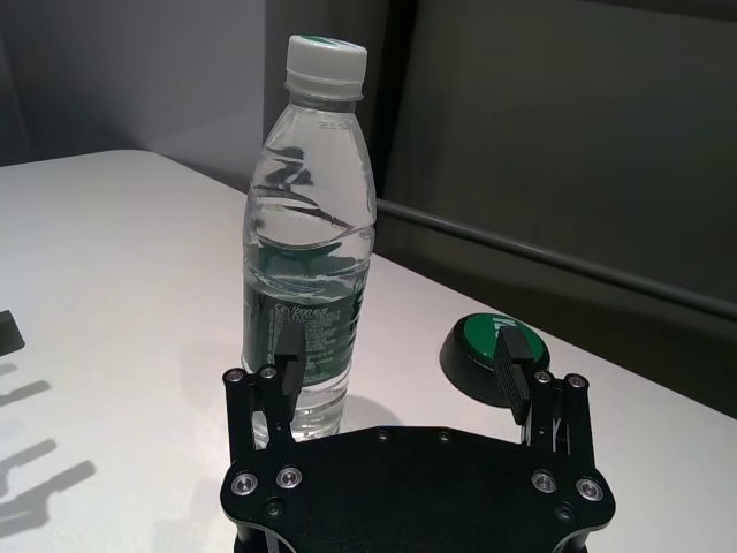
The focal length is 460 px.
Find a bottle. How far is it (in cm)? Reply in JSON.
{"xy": [311, 204], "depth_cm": 19.4}
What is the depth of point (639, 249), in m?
0.75
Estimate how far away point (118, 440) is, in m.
0.26
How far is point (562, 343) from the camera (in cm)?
41.9
